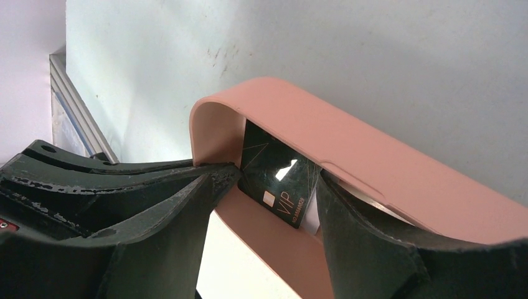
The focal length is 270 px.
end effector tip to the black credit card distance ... 0.6 inches
